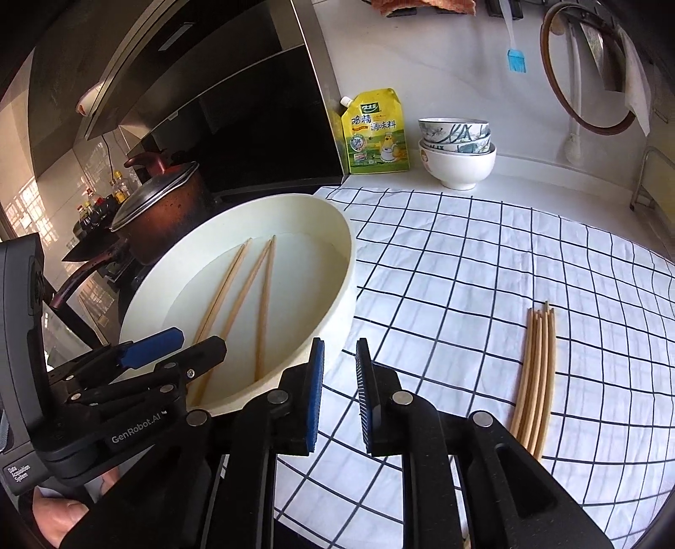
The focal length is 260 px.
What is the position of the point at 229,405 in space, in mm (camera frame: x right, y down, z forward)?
(-69, 73, 141)

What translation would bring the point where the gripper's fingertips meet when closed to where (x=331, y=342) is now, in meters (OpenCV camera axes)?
(-0.006, 0.003, 0.060)

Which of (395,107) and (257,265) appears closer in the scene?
(257,265)

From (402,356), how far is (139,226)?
0.386 metres

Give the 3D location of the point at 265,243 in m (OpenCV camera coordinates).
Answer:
(-0.101, -0.062, 0.347)

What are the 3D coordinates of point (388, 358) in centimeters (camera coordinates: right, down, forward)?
(4.4, 6.3, 22.3)

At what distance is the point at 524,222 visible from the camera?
282mm

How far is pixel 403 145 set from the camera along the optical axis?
17.33 inches

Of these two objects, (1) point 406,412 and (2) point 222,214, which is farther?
(2) point 222,214

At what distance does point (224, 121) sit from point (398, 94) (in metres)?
0.388

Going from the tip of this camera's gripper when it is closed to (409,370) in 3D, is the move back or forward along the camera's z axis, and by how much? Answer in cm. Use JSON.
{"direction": "forward", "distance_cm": 8.1}

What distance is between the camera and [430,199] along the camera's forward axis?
35.6 centimetres

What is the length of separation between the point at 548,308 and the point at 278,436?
0.892 ft

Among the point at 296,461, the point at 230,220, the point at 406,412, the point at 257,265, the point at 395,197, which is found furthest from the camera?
the point at 395,197

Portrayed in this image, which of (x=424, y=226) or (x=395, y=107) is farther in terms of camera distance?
(x=395, y=107)

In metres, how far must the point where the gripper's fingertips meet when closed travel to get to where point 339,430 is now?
0.098

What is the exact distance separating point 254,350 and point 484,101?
1.742 feet

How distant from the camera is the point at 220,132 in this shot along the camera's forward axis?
497mm

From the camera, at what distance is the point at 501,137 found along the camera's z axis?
35.7 centimetres

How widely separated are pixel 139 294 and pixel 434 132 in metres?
0.468

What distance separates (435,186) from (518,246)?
197mm

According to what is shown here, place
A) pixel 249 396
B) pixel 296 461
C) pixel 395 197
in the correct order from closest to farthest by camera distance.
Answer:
pixel 249 396, pixel 296 461, pixel 395 197

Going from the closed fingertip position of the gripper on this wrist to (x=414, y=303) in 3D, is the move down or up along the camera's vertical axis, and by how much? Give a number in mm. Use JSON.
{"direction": "up", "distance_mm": 22}

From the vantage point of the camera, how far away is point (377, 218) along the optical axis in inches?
14.45

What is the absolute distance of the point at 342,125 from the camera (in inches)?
17.78

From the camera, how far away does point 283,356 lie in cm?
22.1

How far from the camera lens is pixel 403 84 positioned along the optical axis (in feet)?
1.189
